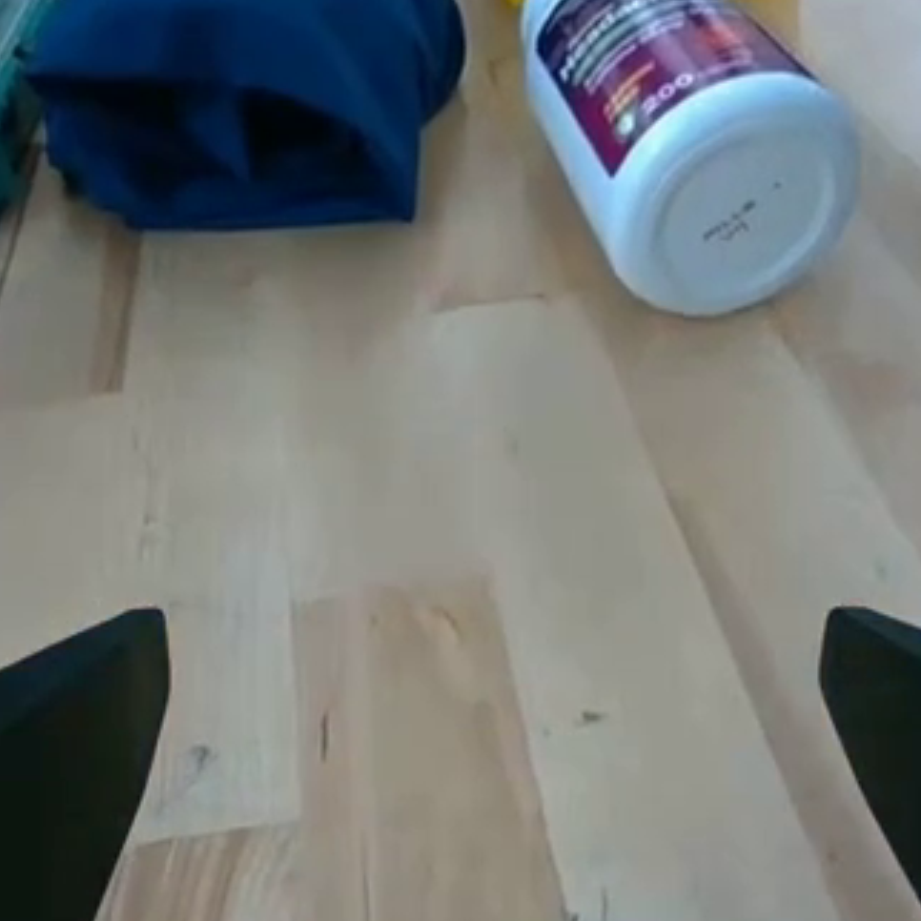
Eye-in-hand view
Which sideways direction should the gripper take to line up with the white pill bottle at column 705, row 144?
Right.
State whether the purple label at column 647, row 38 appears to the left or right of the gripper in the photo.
Right.
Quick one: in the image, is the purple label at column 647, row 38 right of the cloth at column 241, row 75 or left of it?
Right.
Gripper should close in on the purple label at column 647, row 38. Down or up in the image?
Up.
